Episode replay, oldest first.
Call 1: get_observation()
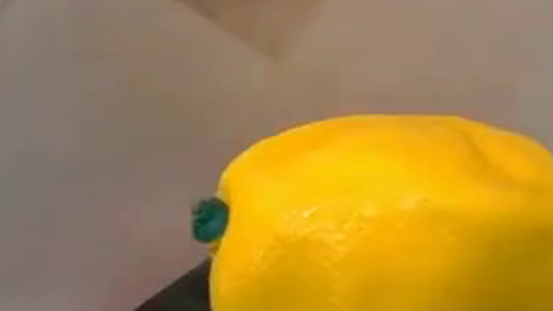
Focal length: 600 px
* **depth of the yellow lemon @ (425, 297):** 7 centimetres
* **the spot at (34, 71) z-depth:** 12 centimetres
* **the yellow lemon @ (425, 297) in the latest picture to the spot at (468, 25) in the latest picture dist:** 7 centimetres
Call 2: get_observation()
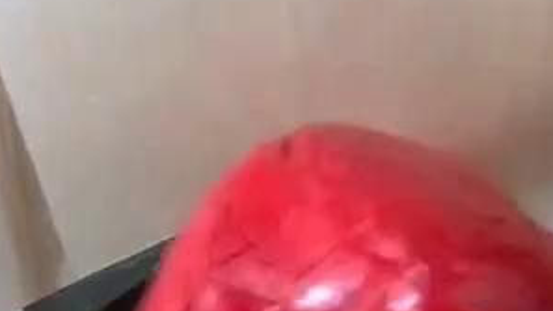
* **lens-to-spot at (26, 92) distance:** 10 centimetres
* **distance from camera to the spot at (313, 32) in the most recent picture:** 10 centimetres
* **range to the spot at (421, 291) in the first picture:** 7 centimetres
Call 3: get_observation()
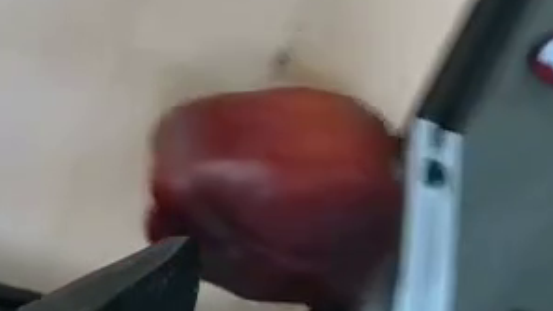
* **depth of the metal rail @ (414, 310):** 18 centimetres
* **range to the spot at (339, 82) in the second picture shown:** 10 centimetres
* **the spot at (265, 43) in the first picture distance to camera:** 12 centimetres
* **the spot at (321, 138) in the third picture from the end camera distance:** 8 centimetres
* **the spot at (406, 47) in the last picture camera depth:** 21 centimetres
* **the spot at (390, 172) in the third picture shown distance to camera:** 17 centimetres
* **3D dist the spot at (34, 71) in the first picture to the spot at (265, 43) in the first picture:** 4 centimetres
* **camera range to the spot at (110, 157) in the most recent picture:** 21 centimetres
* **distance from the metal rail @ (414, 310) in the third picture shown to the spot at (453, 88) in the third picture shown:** 8 centimetres
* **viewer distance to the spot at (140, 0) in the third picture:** 19 centimetres
